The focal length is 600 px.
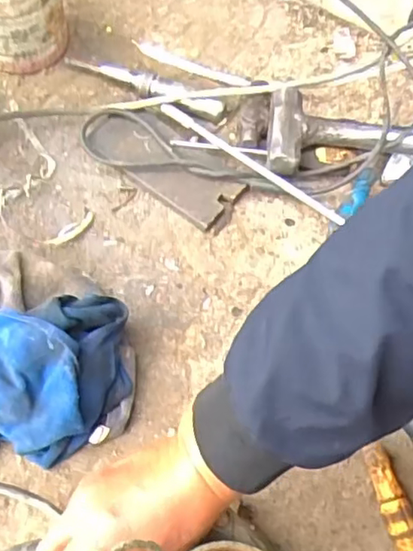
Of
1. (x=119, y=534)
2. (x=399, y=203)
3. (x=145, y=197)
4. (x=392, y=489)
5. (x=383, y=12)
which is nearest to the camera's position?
(x=399, y=203)

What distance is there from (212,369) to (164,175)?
0.812 ft

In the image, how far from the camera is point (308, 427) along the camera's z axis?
0.340 meters

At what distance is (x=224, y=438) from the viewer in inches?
14.58

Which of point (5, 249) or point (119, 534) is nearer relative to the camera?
point (119, 534)

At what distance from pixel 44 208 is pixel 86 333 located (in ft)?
0.696

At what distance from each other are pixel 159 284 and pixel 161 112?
0.241m

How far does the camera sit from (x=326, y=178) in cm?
74.4

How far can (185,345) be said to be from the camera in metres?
0.658

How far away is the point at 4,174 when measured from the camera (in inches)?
29.53

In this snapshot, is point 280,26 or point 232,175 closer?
point 232,175

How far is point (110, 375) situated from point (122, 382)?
0.021 metres

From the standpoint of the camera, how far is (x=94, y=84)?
2.702 ft

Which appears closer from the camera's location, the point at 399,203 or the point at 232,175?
the point at 399,203

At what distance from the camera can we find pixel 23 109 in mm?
780

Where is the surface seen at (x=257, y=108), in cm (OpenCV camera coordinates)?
(6.6, -21.3, 77.5)

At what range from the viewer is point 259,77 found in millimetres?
836

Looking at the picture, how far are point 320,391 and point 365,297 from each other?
0.064 metres

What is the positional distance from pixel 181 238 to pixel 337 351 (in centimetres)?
42.4

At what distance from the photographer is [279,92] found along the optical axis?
2.419 feet

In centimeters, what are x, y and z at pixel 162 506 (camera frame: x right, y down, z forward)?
(-2.8, 14.6, 37.7)

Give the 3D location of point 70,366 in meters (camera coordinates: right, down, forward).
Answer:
(-0.123, 0.083, 0.543)

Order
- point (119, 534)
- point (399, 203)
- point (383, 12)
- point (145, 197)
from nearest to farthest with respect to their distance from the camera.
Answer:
point (399, 203) → point (119, 534) → point (145, 197) → point (383, 12)
